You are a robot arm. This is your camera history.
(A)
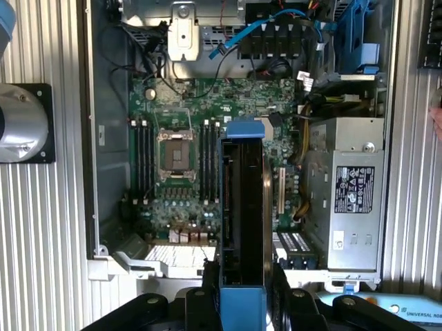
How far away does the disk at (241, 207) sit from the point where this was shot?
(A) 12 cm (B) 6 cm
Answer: A
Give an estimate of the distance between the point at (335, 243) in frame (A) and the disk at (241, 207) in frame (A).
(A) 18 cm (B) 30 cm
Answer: B
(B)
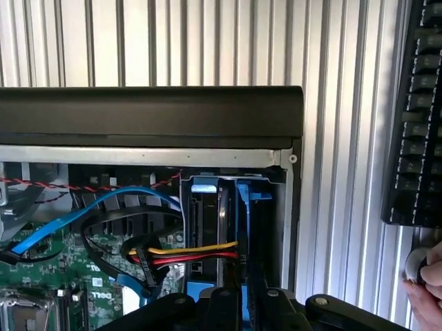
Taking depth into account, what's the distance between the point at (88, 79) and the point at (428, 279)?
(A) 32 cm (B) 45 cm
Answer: B
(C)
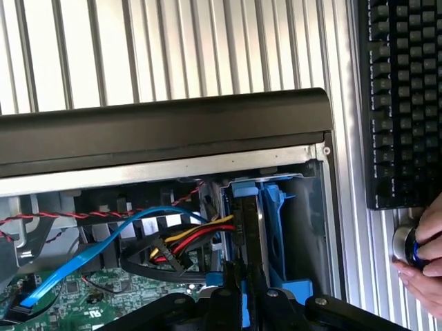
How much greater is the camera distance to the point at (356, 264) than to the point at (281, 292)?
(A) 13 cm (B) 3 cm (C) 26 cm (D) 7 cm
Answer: C
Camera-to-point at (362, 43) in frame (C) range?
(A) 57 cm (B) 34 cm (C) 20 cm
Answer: B
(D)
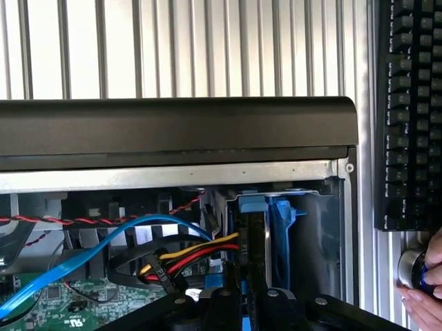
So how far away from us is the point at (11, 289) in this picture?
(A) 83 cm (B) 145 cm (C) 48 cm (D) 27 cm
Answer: D
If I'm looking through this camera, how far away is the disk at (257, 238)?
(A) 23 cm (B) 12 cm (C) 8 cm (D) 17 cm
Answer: D
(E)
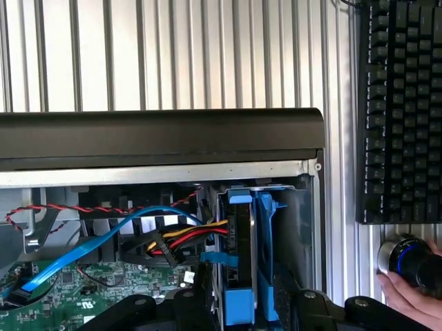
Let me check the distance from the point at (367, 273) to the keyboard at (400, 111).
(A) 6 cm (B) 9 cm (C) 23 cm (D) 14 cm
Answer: C
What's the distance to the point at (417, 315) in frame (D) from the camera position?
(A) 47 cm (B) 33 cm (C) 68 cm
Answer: B
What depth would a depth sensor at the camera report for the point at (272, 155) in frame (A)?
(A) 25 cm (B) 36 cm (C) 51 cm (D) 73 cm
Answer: C
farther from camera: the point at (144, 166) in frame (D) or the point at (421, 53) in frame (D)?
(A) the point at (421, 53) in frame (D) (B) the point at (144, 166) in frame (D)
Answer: A
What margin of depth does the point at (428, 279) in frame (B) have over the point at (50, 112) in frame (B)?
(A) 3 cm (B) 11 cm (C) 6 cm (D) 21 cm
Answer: B
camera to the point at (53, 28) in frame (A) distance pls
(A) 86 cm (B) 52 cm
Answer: B
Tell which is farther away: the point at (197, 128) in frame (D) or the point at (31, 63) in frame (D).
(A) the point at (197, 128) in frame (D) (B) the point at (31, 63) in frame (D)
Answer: B
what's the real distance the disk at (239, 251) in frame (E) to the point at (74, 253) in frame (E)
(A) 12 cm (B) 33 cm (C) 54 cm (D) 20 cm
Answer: A
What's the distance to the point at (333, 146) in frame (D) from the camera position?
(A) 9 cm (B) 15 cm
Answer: B
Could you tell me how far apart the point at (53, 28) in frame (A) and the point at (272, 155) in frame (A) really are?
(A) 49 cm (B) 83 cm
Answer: A
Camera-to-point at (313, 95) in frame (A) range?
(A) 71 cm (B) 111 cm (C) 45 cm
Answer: C
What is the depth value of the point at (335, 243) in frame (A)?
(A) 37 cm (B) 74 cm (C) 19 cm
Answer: A
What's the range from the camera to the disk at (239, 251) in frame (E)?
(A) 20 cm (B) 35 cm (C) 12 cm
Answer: A
